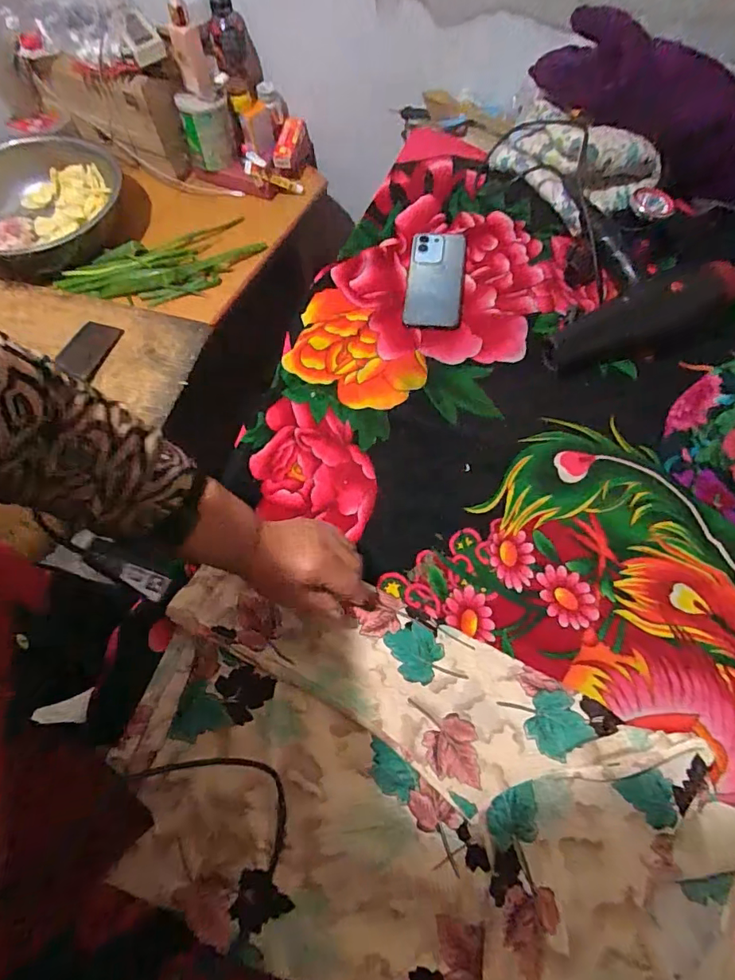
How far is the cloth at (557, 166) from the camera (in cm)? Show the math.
Edges: (519, 115), (630, 205)
True size parallel to the image plane: about 20.4 cm
Size in the image = sqrt((630 - 519)^2 + (205 - 115)^2) = 143 px
Focal length: about 490 px
Distance from the camera = focal length * true size / size in the image = 490 * 20.4 / 143 = 69.9 cm
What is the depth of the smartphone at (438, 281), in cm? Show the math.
Edges: (438, 233), (430, 328)
True size parallel to the image plane: about 13.5 cm
Size in the image = sqrt((438 - 430)^2 + (328 - 233)^2) = 95 px
Distance from the camera = focal length * true size / size in the image = 490 * 13.5 / 95 = 69.6 cm
